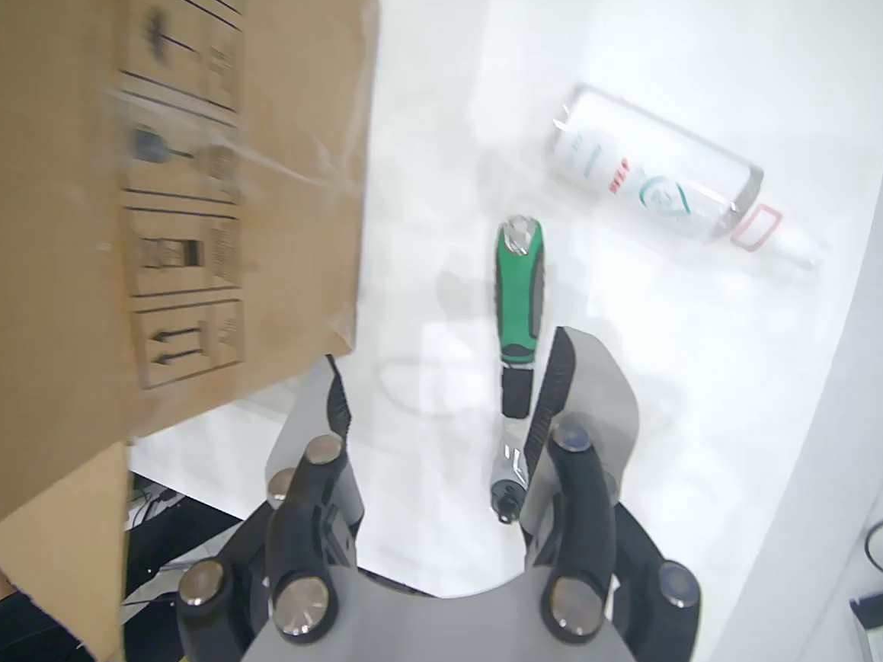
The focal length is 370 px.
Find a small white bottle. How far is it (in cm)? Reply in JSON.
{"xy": [625, 155], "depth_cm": 16.2}
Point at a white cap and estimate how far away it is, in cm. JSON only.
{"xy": [767, 230], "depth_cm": 15.8}
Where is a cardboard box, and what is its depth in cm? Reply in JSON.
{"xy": [174, 96], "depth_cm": 12.3}
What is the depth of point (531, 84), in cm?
20.3
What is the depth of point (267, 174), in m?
0.171
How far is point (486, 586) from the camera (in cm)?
31.0
